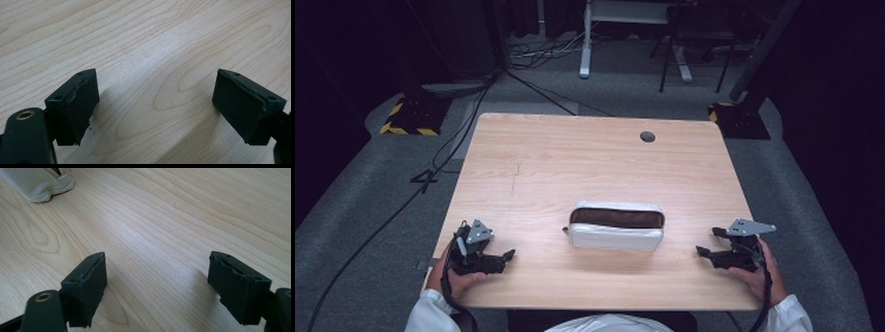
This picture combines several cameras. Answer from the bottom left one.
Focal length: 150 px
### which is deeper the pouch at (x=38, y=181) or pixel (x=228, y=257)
The pouch at (x=38, y=181)

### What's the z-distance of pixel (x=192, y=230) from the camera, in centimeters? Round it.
13 centimeters

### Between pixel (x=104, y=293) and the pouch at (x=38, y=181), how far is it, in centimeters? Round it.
11 centimeters

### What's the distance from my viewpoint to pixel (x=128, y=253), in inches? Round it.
5 inches

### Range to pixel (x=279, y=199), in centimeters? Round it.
15 centimeters

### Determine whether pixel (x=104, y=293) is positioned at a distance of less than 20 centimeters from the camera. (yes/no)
Yes

